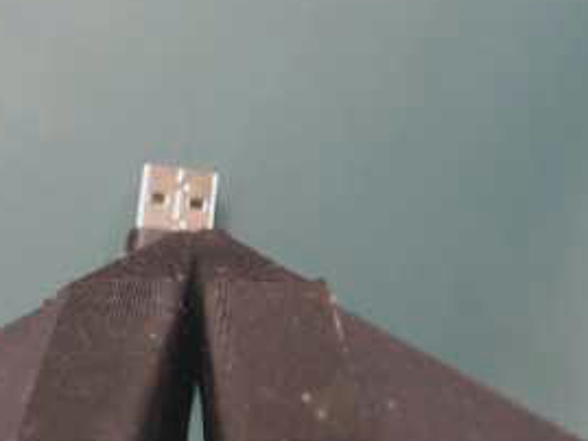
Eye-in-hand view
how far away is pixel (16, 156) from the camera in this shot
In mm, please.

195 millimeters

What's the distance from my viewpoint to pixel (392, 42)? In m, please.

0.224 meters

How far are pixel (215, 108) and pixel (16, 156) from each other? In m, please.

0.031 meters

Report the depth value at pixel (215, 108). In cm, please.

20.8 centimeters

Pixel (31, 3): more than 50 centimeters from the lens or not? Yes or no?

no

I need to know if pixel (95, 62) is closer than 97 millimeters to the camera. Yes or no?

no

